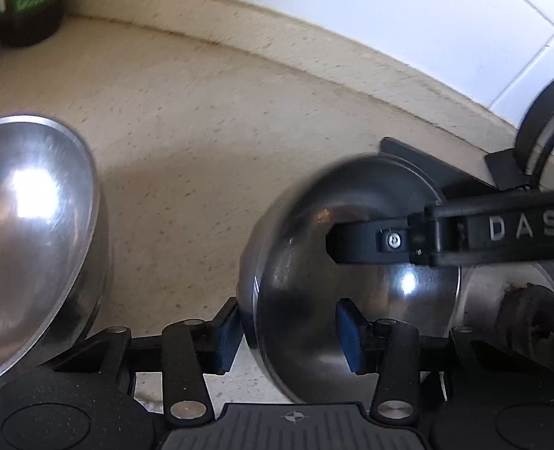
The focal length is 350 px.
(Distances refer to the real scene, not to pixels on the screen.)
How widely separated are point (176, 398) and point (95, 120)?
0.661 ft

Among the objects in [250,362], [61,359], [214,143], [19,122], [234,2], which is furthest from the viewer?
[234,2]

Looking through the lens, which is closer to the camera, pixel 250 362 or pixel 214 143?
pixel 250 362

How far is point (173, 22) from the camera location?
0.855 feet

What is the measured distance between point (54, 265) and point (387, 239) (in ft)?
0.504

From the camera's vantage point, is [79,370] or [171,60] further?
[171,60]

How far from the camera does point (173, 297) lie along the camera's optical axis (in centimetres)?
17.3

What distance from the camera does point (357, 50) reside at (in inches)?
10.65

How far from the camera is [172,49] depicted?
0.848 ft

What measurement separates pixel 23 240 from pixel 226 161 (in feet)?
0.436

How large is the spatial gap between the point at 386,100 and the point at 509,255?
0.257m

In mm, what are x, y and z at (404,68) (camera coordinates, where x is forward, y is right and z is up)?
(282, 114, 142)

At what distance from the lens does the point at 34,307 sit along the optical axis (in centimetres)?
14.2

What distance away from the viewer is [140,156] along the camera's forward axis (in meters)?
0.204

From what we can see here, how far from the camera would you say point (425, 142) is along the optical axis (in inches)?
11.83

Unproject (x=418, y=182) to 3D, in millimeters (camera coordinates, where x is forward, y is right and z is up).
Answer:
(151, 64, 19)

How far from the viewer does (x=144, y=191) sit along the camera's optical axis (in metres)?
0.194

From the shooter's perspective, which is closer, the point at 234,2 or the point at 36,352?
the point at 36,352

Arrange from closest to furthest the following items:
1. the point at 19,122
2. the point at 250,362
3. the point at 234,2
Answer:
the point at 19,122 < the point at 250,362 < the point at 234,2

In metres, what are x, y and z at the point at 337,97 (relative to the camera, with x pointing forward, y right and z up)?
(0.289, 0.052, 0.111)

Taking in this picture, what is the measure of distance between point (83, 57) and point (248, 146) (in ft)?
0.522

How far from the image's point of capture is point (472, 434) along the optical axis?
48 millimetres

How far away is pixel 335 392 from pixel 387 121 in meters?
0.239
